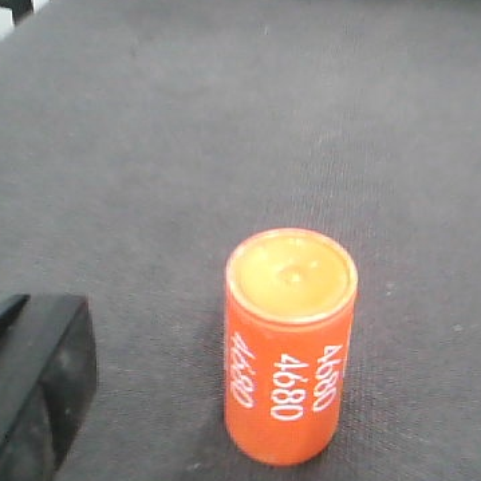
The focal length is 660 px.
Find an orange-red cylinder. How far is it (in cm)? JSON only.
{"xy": [288, 347], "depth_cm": 21.2}
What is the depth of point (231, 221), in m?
0.369
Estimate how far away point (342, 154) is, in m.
0.435
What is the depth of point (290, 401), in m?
0.227
